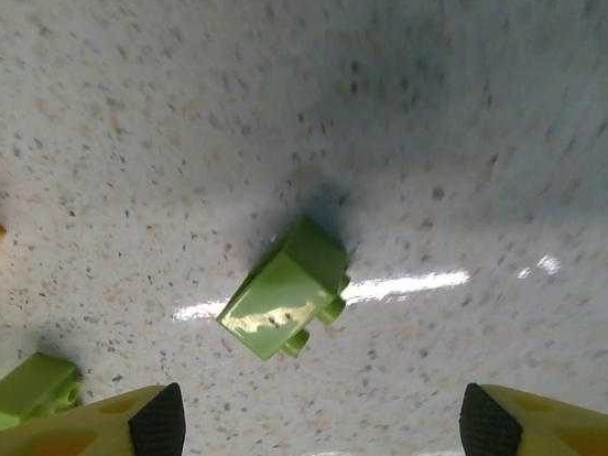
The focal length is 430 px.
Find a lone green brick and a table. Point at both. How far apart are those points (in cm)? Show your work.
Lone green brick: at (286, 290), depth ~ 11.5 cm
Table: at (490, 122), depth ~ 12.1 cm
Gap in the image plane ~ 7.4 cm
Depth gap = 12.1 - 11.5 = 0.6 cm
Distance = sqrt(gap in the image plane**2 + depth gap**2) = sqrt(7.4**2 + 0.6**2) = 7.4 cm
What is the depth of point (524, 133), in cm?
12.1
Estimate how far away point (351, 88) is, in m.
0.124
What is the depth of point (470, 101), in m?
0.120
